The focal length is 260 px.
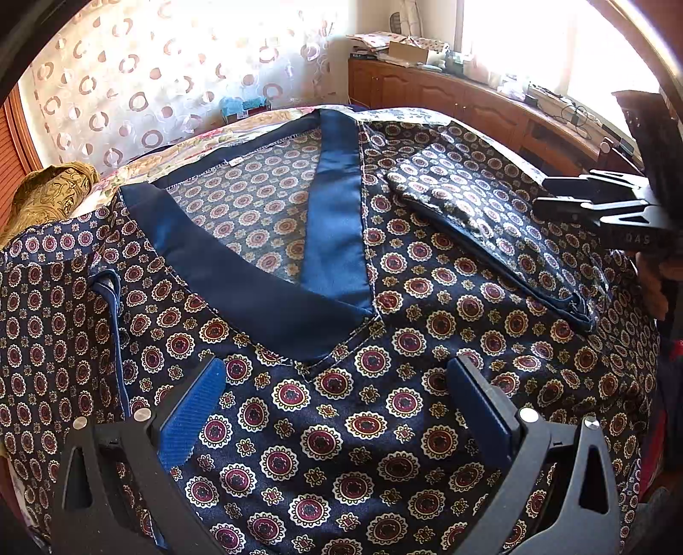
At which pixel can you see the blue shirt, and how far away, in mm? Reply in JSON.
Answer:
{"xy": [384, 342], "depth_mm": 127}

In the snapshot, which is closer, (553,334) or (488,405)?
(488,405)

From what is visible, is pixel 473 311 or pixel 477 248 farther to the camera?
pixel 477 248

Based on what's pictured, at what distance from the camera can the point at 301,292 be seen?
0.137 m

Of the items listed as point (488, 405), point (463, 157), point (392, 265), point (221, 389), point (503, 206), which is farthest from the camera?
point (463, 157)

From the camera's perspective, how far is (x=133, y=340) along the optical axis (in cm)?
11.8

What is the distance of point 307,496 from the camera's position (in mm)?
82

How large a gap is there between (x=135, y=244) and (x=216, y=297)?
9.7 centimetres

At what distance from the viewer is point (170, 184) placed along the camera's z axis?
0.214 meters

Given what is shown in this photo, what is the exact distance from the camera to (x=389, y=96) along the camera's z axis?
1.409 m

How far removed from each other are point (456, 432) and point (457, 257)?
111 mm

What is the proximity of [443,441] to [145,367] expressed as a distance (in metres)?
0.154

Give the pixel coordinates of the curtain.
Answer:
[162, 86]

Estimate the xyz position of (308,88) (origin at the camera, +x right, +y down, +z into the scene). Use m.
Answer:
(-0.211, -1.506, 1.549)

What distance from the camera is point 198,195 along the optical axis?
0.201 metres

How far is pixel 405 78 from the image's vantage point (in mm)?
1211

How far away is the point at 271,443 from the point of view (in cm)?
9.6

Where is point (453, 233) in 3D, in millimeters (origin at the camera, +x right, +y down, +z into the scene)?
(81, -39, 168)

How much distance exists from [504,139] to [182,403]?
1.433m
